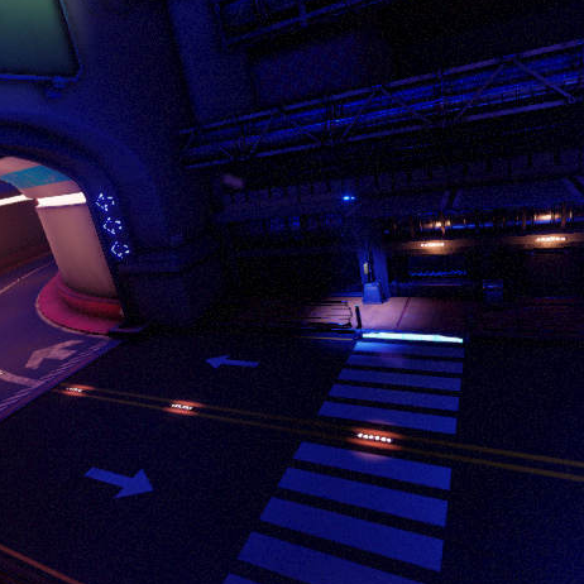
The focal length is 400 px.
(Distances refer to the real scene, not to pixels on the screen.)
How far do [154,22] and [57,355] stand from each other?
63.2 ft

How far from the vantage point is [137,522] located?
39.3 feet

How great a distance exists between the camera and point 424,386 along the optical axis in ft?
48.9

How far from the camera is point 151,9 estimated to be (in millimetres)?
19990

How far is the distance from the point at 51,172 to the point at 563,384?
1065 inches

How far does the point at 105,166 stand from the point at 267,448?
54.3 ft

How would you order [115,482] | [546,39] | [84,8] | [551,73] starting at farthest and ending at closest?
[546,39] → [84,8] → [551,73] → [115,482]

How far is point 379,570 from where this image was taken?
9458mm

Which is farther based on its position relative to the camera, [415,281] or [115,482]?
[415,281]

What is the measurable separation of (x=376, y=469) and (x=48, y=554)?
9098mm

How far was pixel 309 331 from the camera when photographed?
67.4ft

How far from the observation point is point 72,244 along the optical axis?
27.6 metres

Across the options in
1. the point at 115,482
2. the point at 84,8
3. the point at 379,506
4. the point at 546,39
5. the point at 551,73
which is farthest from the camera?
the point at 546,39

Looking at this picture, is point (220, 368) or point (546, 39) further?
point (546, 39)

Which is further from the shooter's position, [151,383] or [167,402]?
[151,383]

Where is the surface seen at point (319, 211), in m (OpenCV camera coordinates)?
(1.50, -4.43, 21.61)

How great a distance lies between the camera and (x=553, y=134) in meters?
16.9

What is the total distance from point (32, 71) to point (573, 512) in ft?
71.0

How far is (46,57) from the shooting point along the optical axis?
1513cm

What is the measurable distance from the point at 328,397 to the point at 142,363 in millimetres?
10396

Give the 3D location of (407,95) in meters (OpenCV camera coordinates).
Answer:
(5.16, -8.78, 17.16)

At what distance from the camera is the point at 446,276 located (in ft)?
68.4

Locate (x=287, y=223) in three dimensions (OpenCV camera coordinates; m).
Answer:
(-0.23, -4.04, 22.97)
